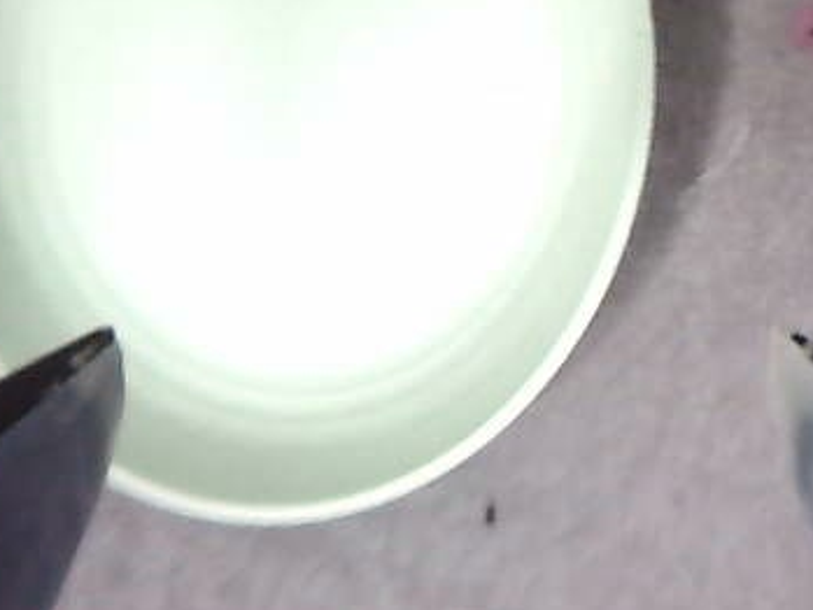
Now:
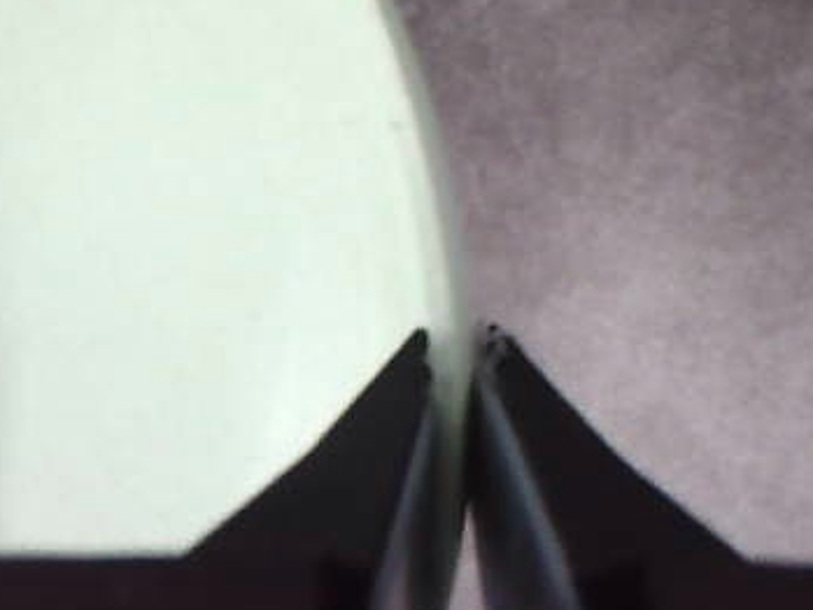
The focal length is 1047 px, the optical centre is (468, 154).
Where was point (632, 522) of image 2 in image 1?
on the gripper
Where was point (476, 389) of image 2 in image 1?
on the gripper
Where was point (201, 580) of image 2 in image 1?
on the gripper
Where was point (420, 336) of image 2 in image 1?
on the gripper
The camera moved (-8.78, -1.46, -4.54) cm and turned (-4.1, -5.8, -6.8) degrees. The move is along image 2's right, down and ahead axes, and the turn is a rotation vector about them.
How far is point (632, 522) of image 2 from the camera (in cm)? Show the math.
In image 1: it moves with the camera, so can't triangulate
Depth by eye ≈ 8.7 cm
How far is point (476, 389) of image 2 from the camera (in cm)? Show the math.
In image 1: it moves with the camera, so can't triangulate
Depth by eye ≈ 11.5 cm
